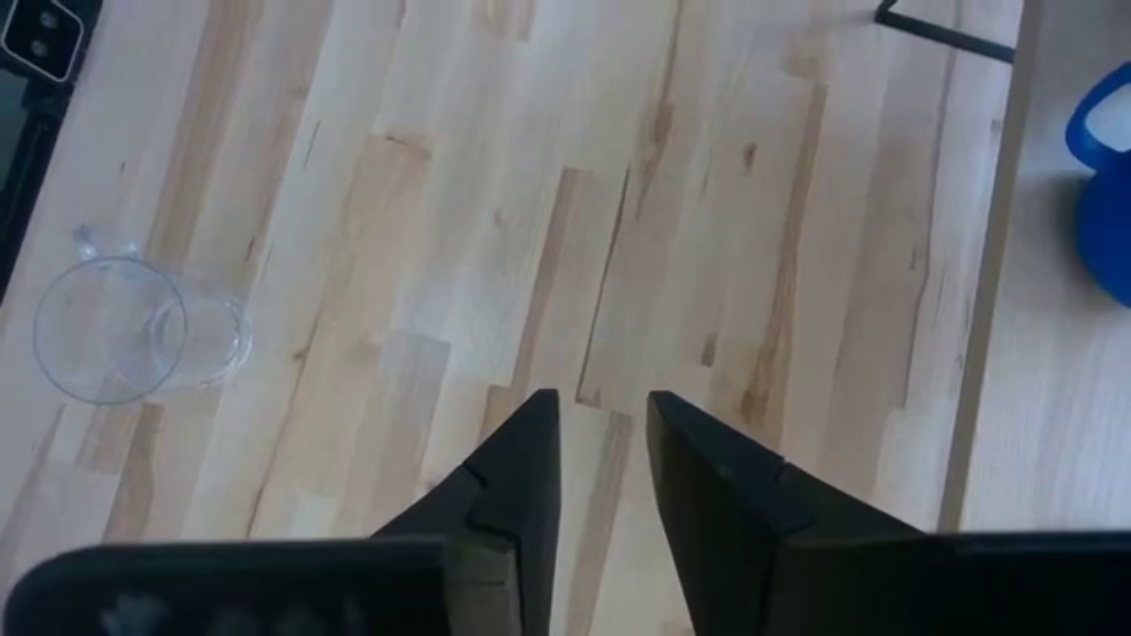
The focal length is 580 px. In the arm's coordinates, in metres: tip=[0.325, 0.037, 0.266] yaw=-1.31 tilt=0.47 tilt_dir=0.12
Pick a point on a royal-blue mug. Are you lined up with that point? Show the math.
Royal-blue mug: at (1105, 196)
Spot straight below the gripper: (548, 386)
Gap right in the picture ≈ 0.227 m
Gap up in the picture ≈ 0.083 m
Picture right, in the arm's axes = (cos(yaw), sin(yaw)) = (cos(-1.31), sin(-1.31)) = (0.258, -0.966)
Picture up, in the arm's axes = (-sin(yaw), cos(yaw)) = (0.966, 0.258)
Move = gap right * picture right + gap up * picture up = 0.227 * (0.258, -0.966) + 0.083 * (0.966, 0.258) = (0.139, -0.198) m
Goal = tip + move = (0.325, 0.037) + (0.139, -0.198) = (0.464, -0.161) m
Distance to move = sqrt(0.139^2 + (-0.198)^2) = 0.242 m
Lined up (within 0.02 m)? 0.242 >= 0.02, so no
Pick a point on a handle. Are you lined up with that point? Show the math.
Handle: at (1098, 156)
Spot straight below the gripper: (548, 386)
Gap right in the picture ≈ 0.228 m
Gap up in the picture ≈ 0.102 m
Picture right, in the arm's axes = (cos(yaw), sin(yaw)) = (cos(-1.31), sin(-1.31)) = (0.258, -0.966)
Picture up, in the arm's axes = (-sin(yaw), cos(yaw)) = (0.966, 0.258)
Move = gap right * picture right + gap up * picture up = 0.228 * (0.258, -0.966) + 0.102 * (0.966, 0.258) = (0.157, -0.194) m
Goal = tip + move = (0.325, 0.037) + (0.157, -0.194) = (0.482, -0.157) m
Distance to move = sqrt(0.157^2 + (-0.194)^2) = 0.250 m
Lined up (within 0.02 m)? 0.250 >= 0.02, so no
